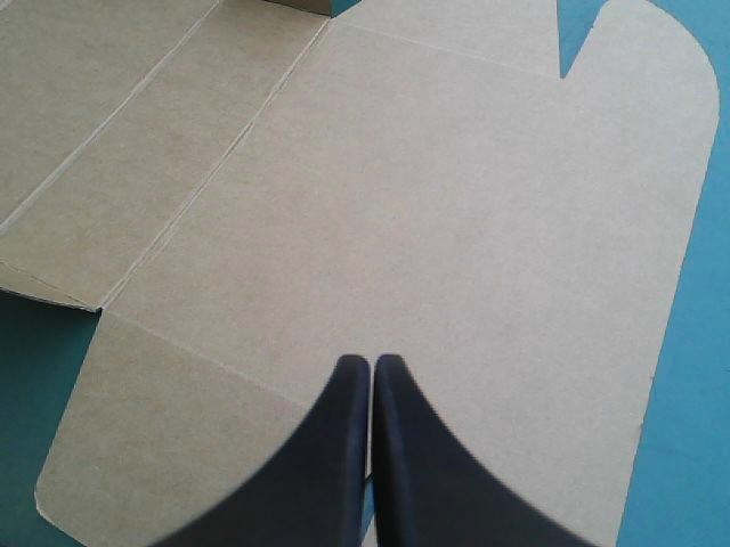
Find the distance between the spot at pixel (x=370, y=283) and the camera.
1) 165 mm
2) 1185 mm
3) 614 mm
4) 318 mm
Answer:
4) 318 mm
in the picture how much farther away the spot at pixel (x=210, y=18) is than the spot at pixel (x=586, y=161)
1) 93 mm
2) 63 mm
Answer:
1) 93 mm
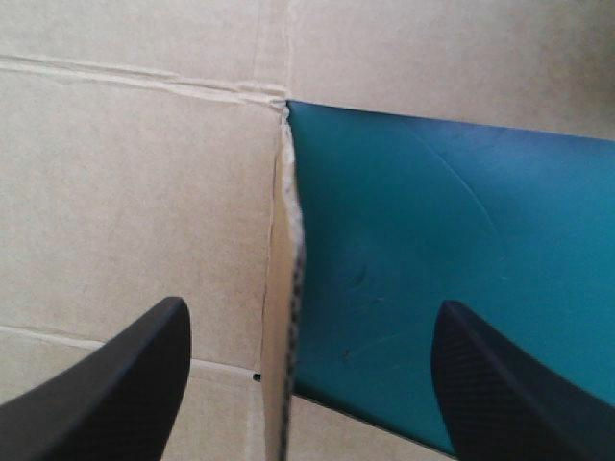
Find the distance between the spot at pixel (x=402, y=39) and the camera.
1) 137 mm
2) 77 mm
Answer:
1) 137 mm
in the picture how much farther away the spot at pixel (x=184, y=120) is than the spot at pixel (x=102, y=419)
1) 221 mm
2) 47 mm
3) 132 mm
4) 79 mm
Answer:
4) 79 mm
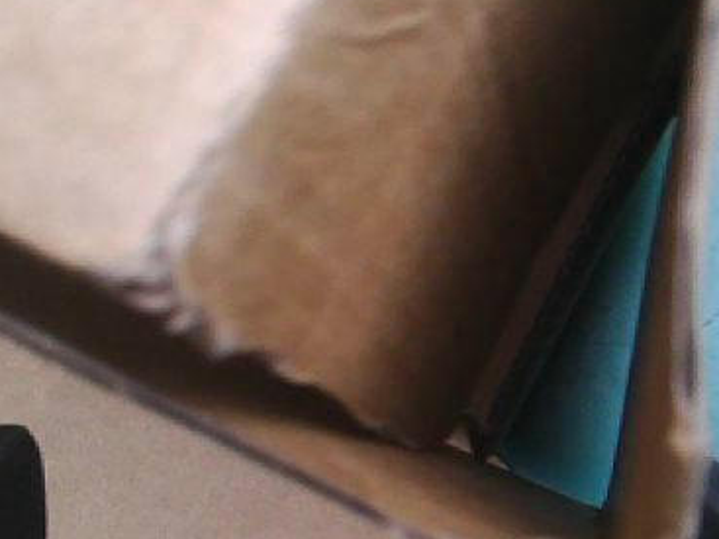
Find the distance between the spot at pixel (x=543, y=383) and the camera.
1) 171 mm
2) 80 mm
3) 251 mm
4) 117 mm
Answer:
3) 251 mm
